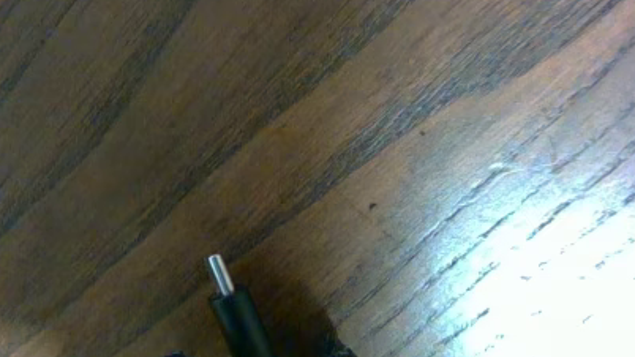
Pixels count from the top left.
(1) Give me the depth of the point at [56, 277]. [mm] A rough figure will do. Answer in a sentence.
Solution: I'd say 92 mm.
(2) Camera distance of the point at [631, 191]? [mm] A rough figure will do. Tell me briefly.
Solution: 87 mm or so.
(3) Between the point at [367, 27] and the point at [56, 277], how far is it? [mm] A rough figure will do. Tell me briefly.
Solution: Close to 72 mm.
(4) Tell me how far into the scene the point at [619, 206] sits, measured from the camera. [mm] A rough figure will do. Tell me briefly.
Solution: Close to 88 mm.
